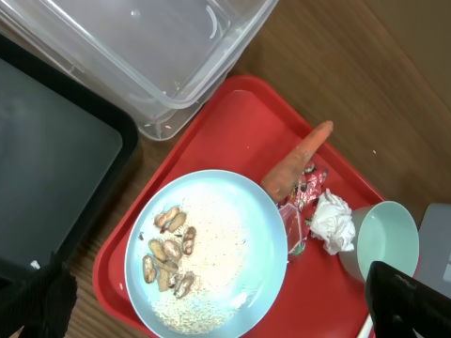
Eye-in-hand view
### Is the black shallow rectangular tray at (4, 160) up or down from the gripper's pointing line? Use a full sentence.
In the tool frame, pointing straight at the black shallow rectangular tray at (4, 160) requires the gripper to move down.

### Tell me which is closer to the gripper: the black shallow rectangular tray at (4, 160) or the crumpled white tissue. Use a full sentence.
When the black shallow rectangular tray and the crumpled white tissue are compared by distance to the fingertips, the closer is the black shallow rectangular tray.

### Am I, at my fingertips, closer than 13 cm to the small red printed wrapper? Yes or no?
no

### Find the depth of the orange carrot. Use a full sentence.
Measured from the camera, the orange carrot is 35.6 cm away.

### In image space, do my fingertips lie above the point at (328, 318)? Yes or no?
Yes.

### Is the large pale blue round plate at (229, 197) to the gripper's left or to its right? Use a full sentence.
From the hand's current position, the large pale blue round plate is to the right.

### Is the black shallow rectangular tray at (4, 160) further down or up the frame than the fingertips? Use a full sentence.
In the frame, the black shallow rectangular tray at (4, 160) appears further up.

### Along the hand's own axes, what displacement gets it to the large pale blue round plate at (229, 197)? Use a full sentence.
In the tool frame, the offset from the fingertips to the large pale blue round plate at (229, 197) is 1.0 cm right, 10.8 cm down and 22.6 cm forward.

